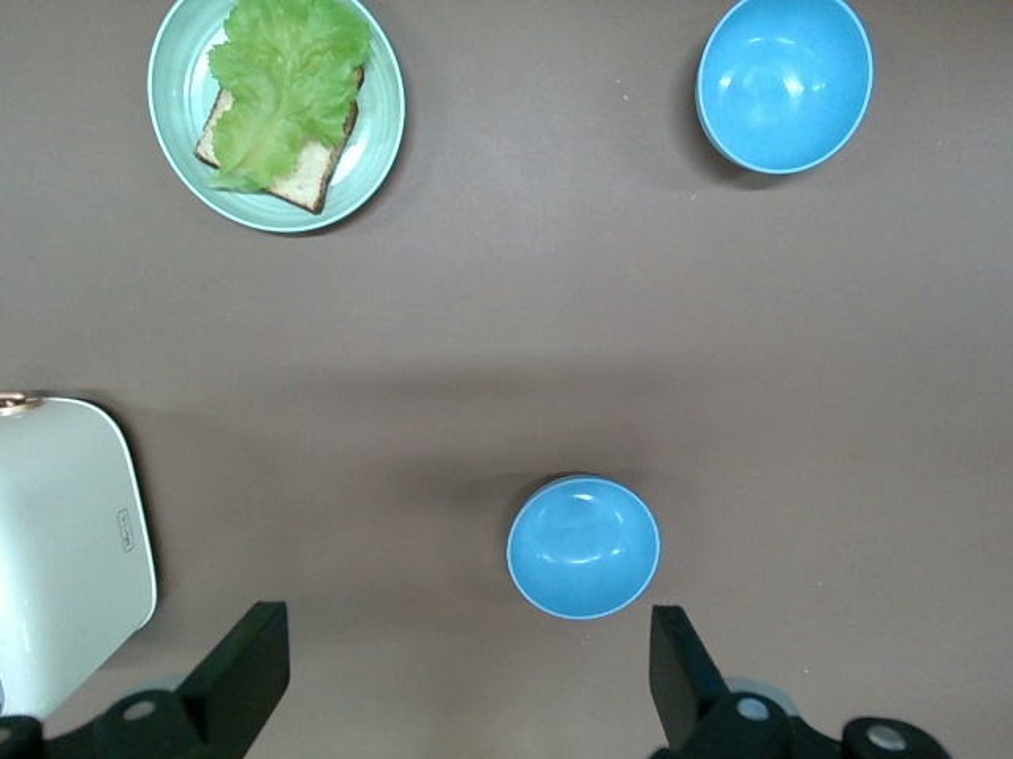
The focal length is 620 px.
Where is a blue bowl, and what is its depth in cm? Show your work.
Location: (785, 67)
Edges: (697, 86), (871, 86)
Span in pixels = 871 - 697 = 174 px
Actual span: about 13.0 cm
Depth = focal length * actual span / span in pixels = 620 * 13.0 / 174 = 46.3 cm
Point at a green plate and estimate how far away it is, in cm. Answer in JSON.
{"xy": [181, 83], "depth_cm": 48.1}
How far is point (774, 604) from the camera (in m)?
0.608
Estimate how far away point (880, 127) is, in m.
0.518
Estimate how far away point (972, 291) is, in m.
0.549
